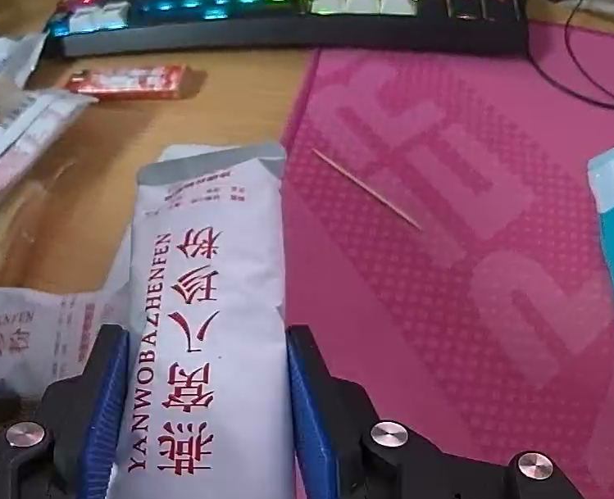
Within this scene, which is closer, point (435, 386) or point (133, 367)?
point (133, 367)

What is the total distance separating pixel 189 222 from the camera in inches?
5.14

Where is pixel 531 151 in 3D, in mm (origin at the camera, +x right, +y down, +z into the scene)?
(103, -41, 211)

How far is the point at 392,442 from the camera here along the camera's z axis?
82mm

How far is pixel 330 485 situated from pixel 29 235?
200 millimetres

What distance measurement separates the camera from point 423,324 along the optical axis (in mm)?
180

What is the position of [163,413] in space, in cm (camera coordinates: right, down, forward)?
(-2.8, 3.4, 9.8)

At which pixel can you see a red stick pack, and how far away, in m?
(131,82), 0.259 m

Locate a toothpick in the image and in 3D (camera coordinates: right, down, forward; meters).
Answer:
(364, 188), at (0.024, -0.025, 0.212)

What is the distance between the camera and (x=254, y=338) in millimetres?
110

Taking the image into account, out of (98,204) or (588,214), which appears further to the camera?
(98,204)

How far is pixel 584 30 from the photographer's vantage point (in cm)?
24.7

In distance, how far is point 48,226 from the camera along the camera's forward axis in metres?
0.23

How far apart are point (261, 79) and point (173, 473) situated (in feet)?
0.70

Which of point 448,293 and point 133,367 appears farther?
point 448,293

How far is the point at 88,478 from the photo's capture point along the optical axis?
7.1 centimetres

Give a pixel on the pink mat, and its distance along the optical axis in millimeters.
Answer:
(486, 306), 180 millimeters

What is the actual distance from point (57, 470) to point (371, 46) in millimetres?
243

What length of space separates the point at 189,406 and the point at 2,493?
0.148 feet

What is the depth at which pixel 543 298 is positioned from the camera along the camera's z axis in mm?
178
